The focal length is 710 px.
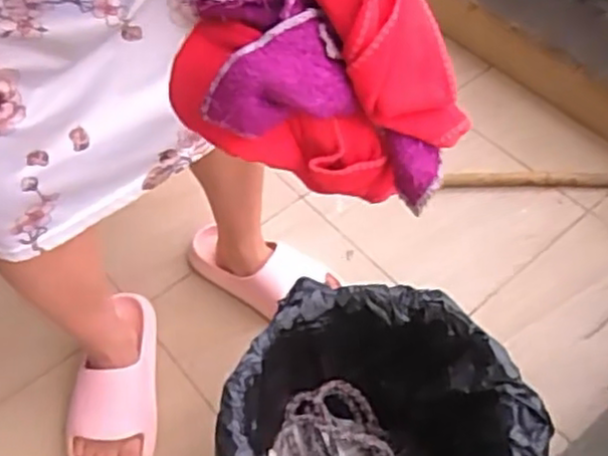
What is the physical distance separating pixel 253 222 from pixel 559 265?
0.44m

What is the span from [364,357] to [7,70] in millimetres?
439

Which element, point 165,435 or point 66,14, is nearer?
point 66,14

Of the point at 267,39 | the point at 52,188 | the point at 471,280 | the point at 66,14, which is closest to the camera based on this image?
the point at 267,39

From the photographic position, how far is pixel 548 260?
1024 mm

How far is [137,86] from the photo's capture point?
62.3cm

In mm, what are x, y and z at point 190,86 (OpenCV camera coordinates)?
(-67, -83, 408)

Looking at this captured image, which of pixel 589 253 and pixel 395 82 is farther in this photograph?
pixel 589 253

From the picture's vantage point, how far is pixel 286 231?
1.08m

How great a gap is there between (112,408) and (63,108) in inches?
16.58

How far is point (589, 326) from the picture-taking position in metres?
0.96

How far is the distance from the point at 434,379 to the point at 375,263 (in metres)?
0.31

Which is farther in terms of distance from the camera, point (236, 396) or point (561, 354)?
point (561, 354)

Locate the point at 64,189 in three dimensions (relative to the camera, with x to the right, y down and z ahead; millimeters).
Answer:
(-207, -34, 606)

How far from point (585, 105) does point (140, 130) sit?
2.581 feet

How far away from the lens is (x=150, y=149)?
0.65 meters

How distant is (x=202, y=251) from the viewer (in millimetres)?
1007

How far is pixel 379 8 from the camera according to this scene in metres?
0.37

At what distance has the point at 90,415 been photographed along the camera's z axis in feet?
2.82

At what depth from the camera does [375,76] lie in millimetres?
376

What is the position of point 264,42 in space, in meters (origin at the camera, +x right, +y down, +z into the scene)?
(-0.021, -0.100, 0.375)

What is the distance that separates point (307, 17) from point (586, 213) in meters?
0.81

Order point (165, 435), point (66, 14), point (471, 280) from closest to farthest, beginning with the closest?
point (66, 14) → point (165, 435) → point (471, 280)
